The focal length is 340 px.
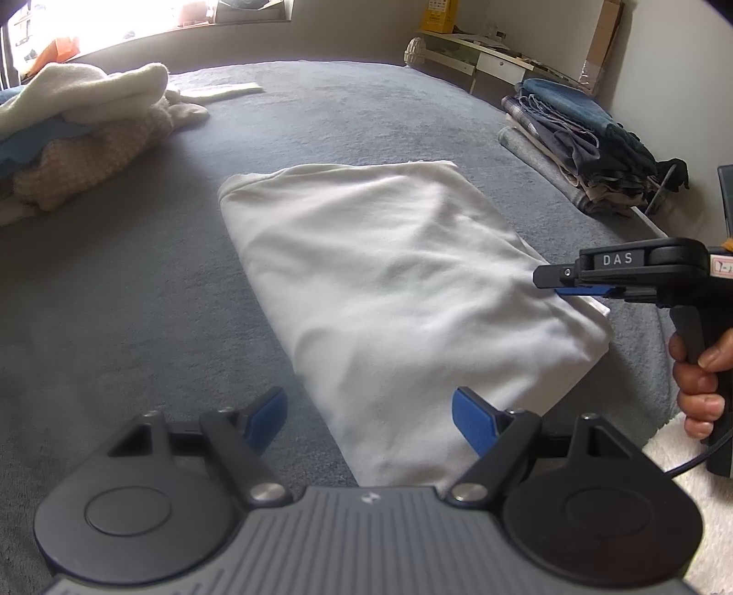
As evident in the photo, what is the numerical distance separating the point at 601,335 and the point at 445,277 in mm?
153

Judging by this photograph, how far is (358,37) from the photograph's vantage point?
1.417m

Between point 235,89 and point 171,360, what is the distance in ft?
2.107

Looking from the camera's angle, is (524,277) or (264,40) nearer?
(524,277)

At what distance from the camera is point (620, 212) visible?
501mm

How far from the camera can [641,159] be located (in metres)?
0.417

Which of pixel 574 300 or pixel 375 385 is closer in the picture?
pixel 375 385

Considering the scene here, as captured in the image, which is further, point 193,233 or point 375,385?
point 193,233

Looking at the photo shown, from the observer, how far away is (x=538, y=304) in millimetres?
250

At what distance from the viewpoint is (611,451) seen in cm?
7.1

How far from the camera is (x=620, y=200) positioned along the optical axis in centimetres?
44.3

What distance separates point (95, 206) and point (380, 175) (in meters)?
0.329

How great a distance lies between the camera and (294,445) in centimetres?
18.1

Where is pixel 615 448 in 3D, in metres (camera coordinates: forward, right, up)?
(0.069, 0.067, -0.038)

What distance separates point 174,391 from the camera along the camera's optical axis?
0.183 meters

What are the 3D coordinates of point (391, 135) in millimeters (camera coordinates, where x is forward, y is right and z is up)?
(481, 31, 272)

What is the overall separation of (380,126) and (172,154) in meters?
0.329

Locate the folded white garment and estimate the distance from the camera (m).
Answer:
(403, 293), 0.230 m
